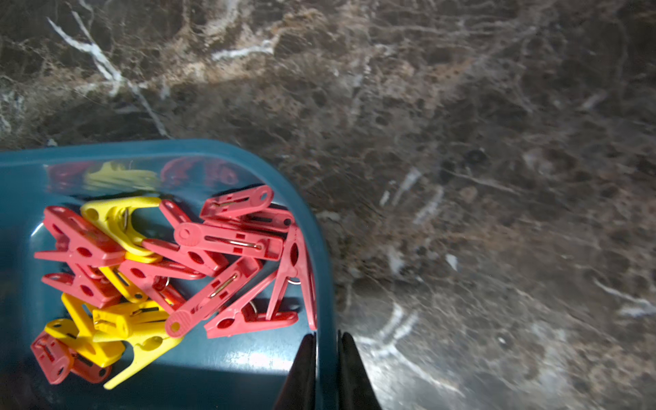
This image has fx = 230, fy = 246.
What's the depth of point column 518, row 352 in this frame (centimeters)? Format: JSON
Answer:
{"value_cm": 13}
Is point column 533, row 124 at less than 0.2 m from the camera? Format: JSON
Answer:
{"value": true}
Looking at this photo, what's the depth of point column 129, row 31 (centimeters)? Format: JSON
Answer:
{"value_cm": 16}
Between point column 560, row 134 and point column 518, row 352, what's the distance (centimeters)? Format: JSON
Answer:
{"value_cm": 11}
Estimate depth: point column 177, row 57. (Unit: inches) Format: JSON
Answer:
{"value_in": 6}
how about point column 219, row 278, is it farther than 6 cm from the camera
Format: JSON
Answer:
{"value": true}
